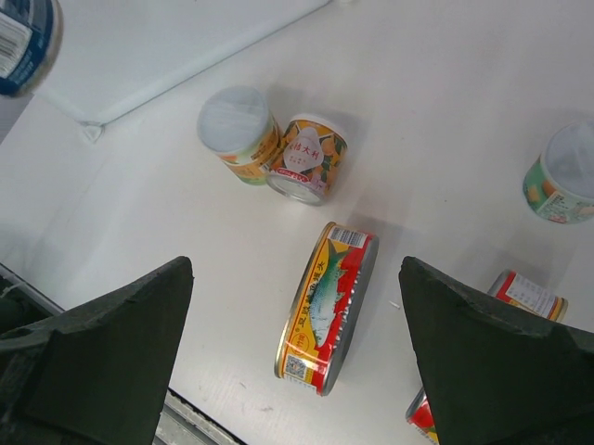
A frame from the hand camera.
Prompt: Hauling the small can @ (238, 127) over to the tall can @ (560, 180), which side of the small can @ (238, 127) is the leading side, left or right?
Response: right

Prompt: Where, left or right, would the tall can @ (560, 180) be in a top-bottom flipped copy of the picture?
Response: right

